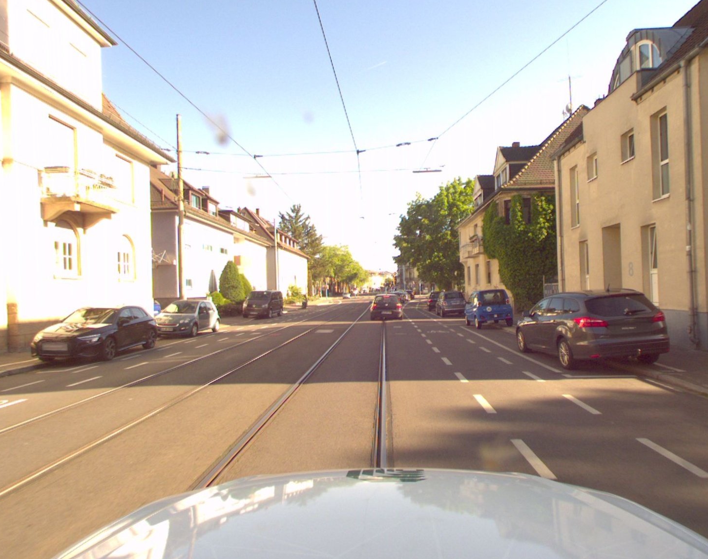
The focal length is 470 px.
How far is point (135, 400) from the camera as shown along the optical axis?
285 inches

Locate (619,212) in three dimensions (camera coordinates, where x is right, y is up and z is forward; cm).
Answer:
(778, 192, 1345)

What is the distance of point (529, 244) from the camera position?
25361 mm

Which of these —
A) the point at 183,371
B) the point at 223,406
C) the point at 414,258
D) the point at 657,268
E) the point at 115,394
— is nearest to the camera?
the point at 223,406

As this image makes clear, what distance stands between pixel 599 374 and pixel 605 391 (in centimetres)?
139

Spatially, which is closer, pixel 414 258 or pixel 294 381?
pixel 294 381

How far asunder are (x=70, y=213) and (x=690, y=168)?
18.9 meters

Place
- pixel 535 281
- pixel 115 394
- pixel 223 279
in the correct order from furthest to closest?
pixel 223 279 → pixel 535 281 → pixel 115 394

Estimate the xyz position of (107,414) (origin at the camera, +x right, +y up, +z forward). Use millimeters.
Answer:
(-3272, -1791, 6467)

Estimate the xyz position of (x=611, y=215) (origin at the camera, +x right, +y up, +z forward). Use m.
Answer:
(7.81, 1.90, 13.96)

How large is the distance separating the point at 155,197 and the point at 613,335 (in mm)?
30178

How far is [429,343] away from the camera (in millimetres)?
13687

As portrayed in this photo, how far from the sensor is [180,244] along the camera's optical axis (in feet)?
104

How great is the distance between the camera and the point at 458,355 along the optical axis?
1090 cm

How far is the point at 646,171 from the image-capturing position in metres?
12.0

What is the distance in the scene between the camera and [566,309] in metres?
9.20

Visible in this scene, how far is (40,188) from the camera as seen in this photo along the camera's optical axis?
15908 millimetres

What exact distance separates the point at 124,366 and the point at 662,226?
13.5 m

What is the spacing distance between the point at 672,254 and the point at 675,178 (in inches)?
70.0

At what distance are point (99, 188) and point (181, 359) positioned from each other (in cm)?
904

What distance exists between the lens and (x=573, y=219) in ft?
55.8

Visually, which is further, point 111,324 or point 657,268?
point 111,324

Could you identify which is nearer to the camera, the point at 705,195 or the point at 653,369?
the point at 653,369
